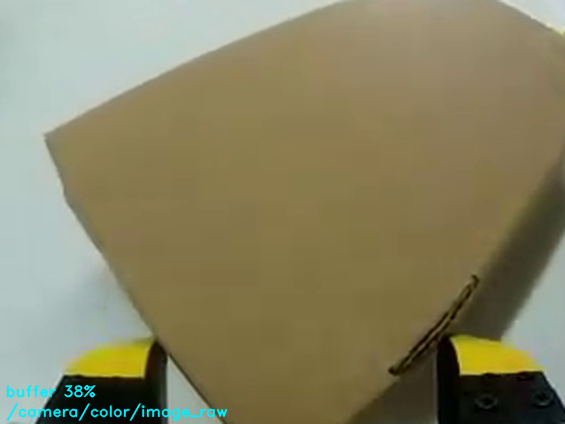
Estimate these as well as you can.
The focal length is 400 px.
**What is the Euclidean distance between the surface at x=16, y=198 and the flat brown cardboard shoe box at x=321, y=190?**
23.4 centimetres

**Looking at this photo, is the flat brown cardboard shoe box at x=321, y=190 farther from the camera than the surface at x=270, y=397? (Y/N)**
Y

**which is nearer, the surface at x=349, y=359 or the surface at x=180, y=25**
The surface at x=349, y=359, by the look of it.

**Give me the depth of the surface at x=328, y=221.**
It's roughly 11.9 centimetres from the lens.

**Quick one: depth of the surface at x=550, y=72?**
About 17.5 centimetres from the camera.

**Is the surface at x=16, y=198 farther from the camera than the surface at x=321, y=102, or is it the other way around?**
The more distant is the surface at x=16, y=198.

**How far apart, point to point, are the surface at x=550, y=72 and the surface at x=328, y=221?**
~16.6 centimetres

